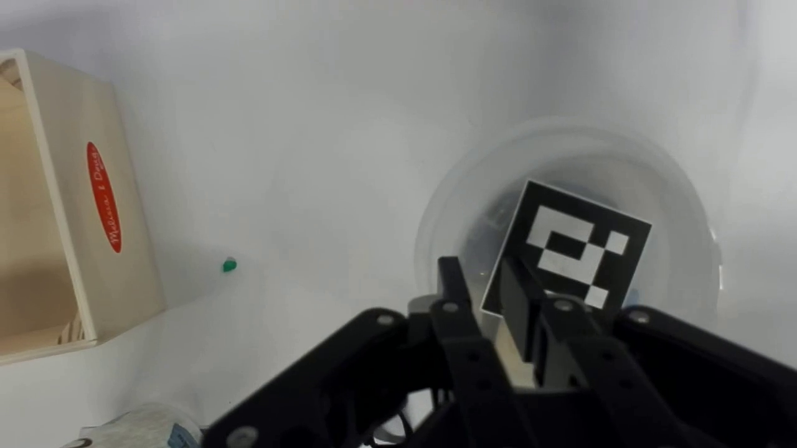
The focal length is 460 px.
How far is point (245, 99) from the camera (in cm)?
25.8
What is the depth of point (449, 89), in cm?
26.0
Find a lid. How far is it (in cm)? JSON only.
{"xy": [576, 239], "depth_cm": 18.2}
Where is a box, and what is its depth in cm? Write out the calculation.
Location: (78, 217)
Opposite edges: (82, 72), (82, 348)
Apparent size = 348 − 72 = 276 px
True size ≈ 13.7 cm
Distance from the camera = focal length × true size / apparent size = 460 × 13.7 / 276 = 22.8 cm
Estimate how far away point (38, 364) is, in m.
0.270
